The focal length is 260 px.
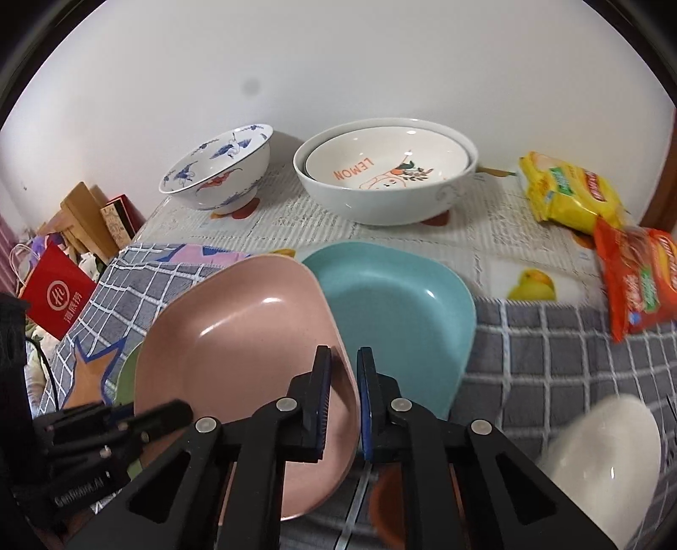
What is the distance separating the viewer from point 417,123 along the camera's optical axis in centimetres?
28.5

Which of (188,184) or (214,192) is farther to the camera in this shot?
(188,184)

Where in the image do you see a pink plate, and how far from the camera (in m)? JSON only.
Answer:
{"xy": [237, 360], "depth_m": 0.148}

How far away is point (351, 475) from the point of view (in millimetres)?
136

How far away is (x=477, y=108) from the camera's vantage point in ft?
0.84

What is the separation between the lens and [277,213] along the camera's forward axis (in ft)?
1.01

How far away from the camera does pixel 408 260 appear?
0.648 feet

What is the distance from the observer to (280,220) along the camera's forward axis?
0.971ft

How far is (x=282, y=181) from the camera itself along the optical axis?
14.29 inches

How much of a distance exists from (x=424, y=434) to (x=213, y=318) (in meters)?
0.15

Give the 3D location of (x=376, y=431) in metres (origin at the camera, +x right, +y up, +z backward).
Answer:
(0.010, -0.042, -0.068)

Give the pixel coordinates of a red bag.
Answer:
[55,291]

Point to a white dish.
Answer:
(609, 461)

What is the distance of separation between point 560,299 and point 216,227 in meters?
0.41

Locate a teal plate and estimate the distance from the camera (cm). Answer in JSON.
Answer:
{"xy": [402, 305], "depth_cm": 19.9}

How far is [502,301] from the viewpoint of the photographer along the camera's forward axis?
0.18m

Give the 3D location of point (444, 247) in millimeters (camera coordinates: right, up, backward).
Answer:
(91, 37, -225)

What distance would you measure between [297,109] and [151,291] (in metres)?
0.32

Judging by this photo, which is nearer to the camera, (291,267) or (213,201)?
(291,267)

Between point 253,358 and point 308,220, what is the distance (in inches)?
7.34
